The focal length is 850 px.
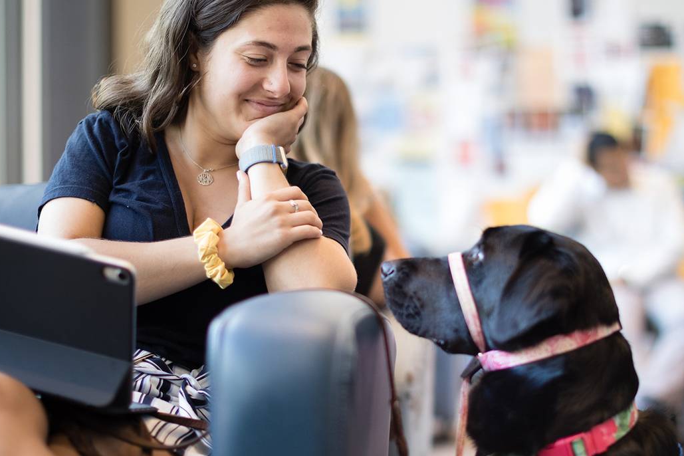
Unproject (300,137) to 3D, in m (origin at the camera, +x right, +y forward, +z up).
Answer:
(-0.10, 2.09, 0.22)

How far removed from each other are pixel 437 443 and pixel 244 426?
292 cm

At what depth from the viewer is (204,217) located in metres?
1.34

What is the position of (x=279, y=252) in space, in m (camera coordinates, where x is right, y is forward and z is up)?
(-0.09, 1.21, -0.04)

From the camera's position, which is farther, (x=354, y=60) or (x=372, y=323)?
(x=354, y=60)

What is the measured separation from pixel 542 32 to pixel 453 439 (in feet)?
8.76

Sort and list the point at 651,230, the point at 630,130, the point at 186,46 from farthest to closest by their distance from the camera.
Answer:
the point at 630,130, the point at 651,230, the point at 186,46

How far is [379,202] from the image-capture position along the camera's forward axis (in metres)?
2.26

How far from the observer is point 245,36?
1.30m

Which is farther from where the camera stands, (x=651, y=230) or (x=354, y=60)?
(x=354, y=60)

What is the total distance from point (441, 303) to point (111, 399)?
0.48m

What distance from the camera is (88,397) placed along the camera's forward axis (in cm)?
96

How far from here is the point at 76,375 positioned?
0.98m

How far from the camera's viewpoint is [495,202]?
16.9 ft

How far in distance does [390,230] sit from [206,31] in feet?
3.23

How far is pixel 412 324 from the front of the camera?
124cm

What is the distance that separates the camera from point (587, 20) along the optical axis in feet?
16.8

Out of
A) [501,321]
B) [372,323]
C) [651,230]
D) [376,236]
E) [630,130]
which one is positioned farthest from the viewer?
[630,130]

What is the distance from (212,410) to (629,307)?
2794mm

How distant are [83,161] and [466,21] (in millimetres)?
4200

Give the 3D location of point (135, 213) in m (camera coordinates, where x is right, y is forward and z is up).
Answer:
(-0.31, 1.30, 0.02)

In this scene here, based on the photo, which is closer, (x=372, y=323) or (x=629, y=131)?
(x=372, y=323)

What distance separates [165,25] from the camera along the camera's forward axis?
1.39m
